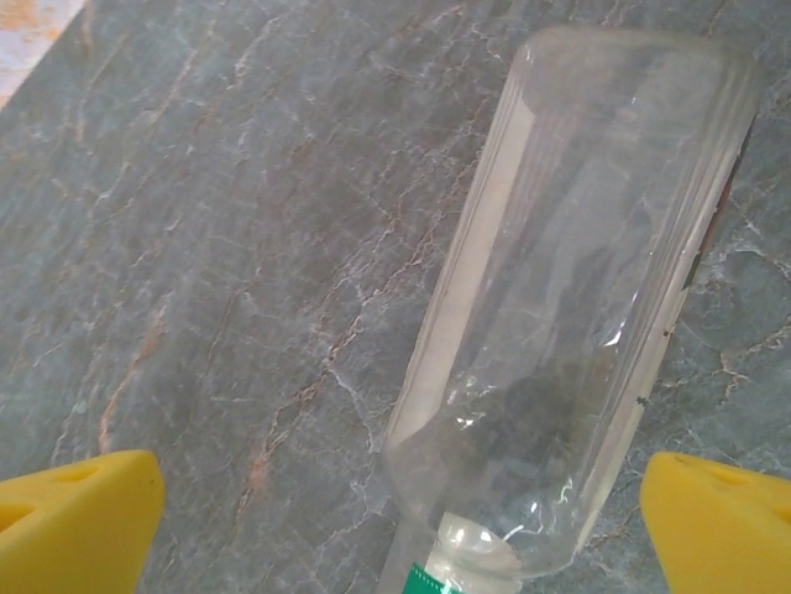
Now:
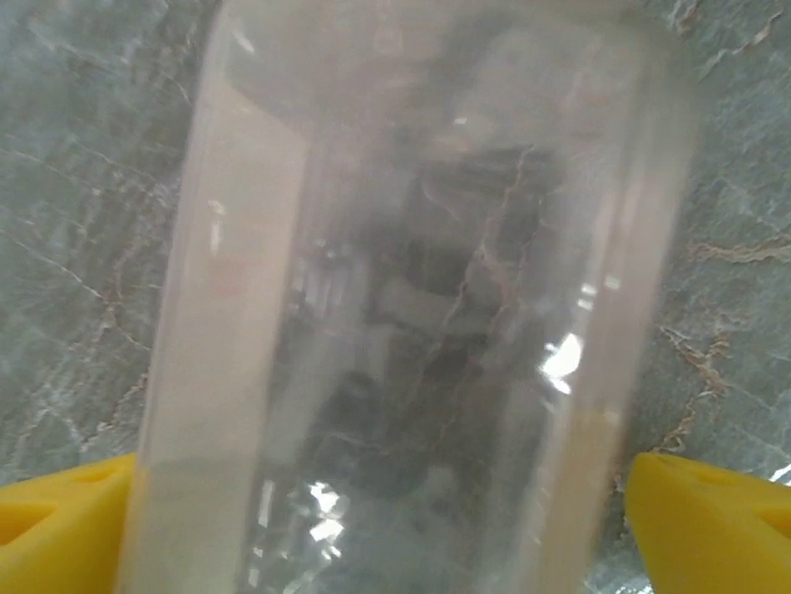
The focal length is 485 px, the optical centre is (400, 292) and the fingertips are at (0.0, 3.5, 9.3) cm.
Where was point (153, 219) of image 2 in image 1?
[426, 170]
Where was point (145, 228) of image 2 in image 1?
[420, 175]
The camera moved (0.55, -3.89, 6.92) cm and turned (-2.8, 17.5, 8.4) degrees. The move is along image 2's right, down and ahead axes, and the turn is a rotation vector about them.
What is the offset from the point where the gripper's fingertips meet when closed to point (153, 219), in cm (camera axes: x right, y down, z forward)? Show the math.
Same point in image 1: (426, 170)
Lens distortion: small
Corrected for the turn = (426, 170) rotated by (2.8, -17.5, -8.4) degrees = (254, 148)
Parallax in x = 254 - 153 = 101 px
Pixels from centre = 254 - 400 = -146 px
Depth = (focal length · move right - pixels from centre · move ahead) / parallax = (485 · 0.55 - (-146) · 6.92) / 101 = (266.75 - (-1010.32)) / 101 = 1277.07 / 101 = 12.6 cm
Right of the camera = (x - centre x) · depth / focal length = (153 - 400) · 12.6 / 485 = -6.4 cm
Down from the camera = (y - centre y) · depth / focal length = (219 - 292) · 12.6 / 485 = -1.9 cm
Offset = (right, down, depth) - fingertips = (-6.4, -1.9, 12.6) - (0.0, 3.5, 9.3) = (-6.4, -5.4, 3.3) cm
Between the fingers? no
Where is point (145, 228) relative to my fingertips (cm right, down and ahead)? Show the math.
Same point in image 1: (420, 175)
Lens distortion: small
Corrected for the turn = (420, 175) rotated by (2.8, -17.5, -8.4) degrees = (248, 154)
Parallax in x = 248 - 145 = 103 px
Pixels from centre = 248 - 400 = -152 px
Depth = (focal length · move right - pixels from centre · move ahead) / parallax = (485 · 0.55 - (-152) · 6.92) / 103 = (266.75 - (-1051.84)) / 103 = 1318.59 / 103 = 12.8 cm
Right of the camera = (x - centre x) · depth / focal length = (145 - 400) · 12.8 / 485 = -6.7 cm
Down from the camera = (y - centre y) · depth / focal length = (228 - 292) · 12.8 / 485 = -1.7 cm
Offset = (right, down, depth) - fingertips = (-6.7, -1.7, 12.8) - (0.0, 3.5, 9.3) = (-6.7, -5.2, 3.5) cm
Between the fingers? no
